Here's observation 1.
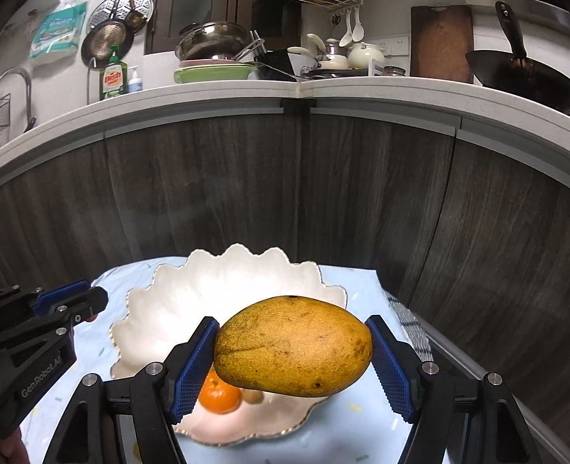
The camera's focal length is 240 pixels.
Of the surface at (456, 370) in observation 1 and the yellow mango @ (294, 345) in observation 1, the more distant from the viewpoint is the surface at (456, 370) in observation 1.
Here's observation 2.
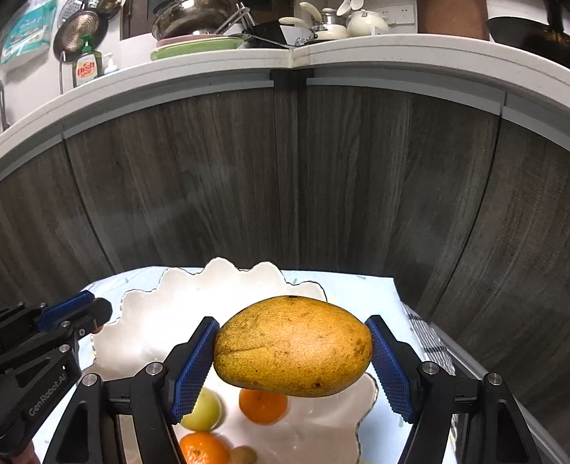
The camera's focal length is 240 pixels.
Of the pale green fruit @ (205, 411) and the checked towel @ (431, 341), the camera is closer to the pale green fruit.
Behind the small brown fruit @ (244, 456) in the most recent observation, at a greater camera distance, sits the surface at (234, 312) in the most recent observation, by 14.4 centimetres.
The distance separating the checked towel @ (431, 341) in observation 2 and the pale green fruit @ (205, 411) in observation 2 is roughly 27.1 centimetres.
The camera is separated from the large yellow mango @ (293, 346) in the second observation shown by 9.0 centimetres.
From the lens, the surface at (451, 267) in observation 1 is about 30.9 centimetres away.
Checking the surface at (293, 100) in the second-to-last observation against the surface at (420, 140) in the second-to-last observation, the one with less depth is the surface at (420, 140) in the second-to-last observation.
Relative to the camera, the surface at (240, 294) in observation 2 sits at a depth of 28.3 centimetres.
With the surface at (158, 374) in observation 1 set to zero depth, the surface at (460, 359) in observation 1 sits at 23.7 centimetres.
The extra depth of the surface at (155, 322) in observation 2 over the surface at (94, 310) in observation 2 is 12.9 centimetres.
